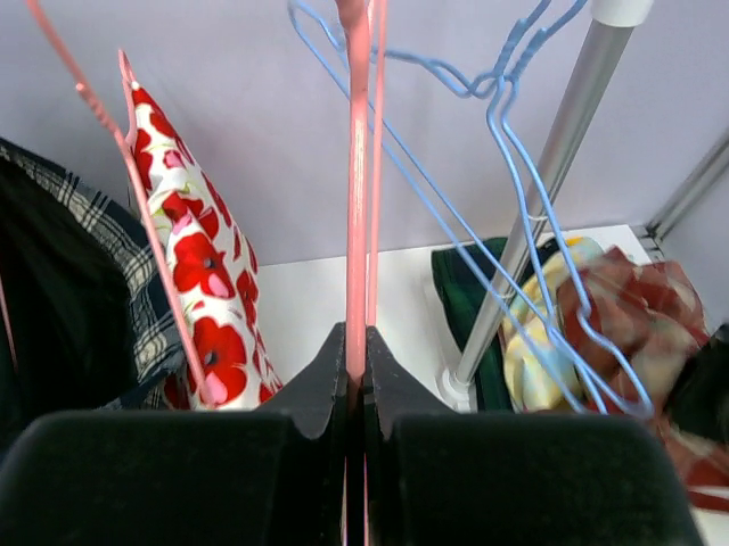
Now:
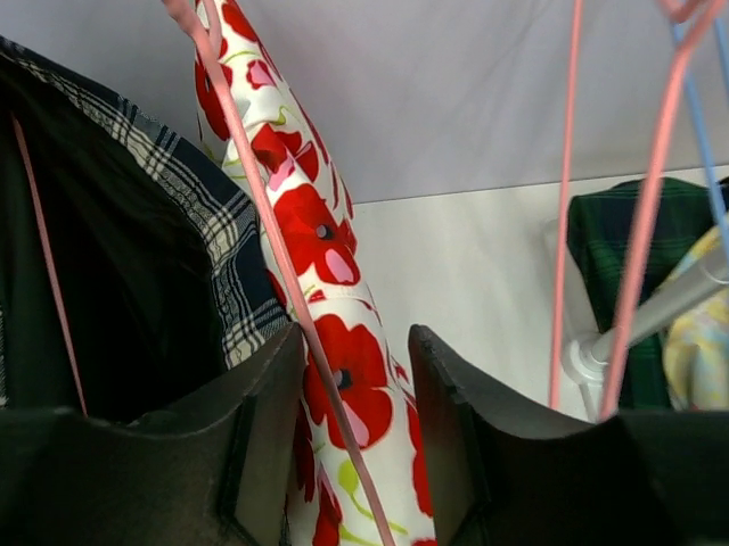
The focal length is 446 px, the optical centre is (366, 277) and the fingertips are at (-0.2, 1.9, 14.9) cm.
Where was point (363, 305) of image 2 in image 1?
[234, 314]
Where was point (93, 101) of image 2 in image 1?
[46, 174]
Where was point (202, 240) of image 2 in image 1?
[123, 277]
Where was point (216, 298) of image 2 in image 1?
[132, 317]
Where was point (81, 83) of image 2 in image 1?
[38, 161]
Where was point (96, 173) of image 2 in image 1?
[41, 226]
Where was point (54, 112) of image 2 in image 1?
[13, 181]
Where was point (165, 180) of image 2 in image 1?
[97, 231]
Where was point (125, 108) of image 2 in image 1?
[70, 179]
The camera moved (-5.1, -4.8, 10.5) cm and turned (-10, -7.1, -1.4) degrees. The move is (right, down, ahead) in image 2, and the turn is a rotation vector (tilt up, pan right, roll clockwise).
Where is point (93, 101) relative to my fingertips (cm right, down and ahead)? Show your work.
Same point in image 1: (46, 174)
Lens distortion: small, but there's too little parallax to triangulate reliably
Depth by eye ~ 25.7 cm
Right of the camera ~ -15.9 cm
Down from the camera ~ -10.3 cm
From the fingertips = (right, down, depth) - fingertips = (-15.9, -10.3, 25.7) - (-0.2, 1.9, 14.9) = (-15.7, -12.2, 10.8) cm
Between the fingers? no
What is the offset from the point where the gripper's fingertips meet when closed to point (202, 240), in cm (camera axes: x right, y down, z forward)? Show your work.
Same point in image 1: (123, 277)
Lens distortion: small
With the camera's turn undone = (123, 277) rotated by (10, 7.1, 1.4) degrees = (188, 195)
Shift in y = 195 - 240 = -45 px
Pixels from centre = 195 - 277 = -82 px
Depth = (focal length * move down - pixels from centre * move ahead) / shift = (446 * (-4.8) - (-82) * 10.5) / (-45) = (-2140.8 - (-861)) / (-45) = -1279.8 / (-45) = 28.4 cm
Right of the camera = (x - centre x) * depth / focal length = (202 - 366) * 28.4 / 446 = -10.4 cm
Down from the camera = (y - centre y) * depth / focal length = (240 - 277) * 28.4 / 446 = -2.4 cm
From the fingertips = (right, down, depth) - fingertips = (-10.4, -2.4, 28.4) - (-0.2, 1.9, 14.9) = (-10.2, -4.3, 13.5) cm
Between the fingers? no
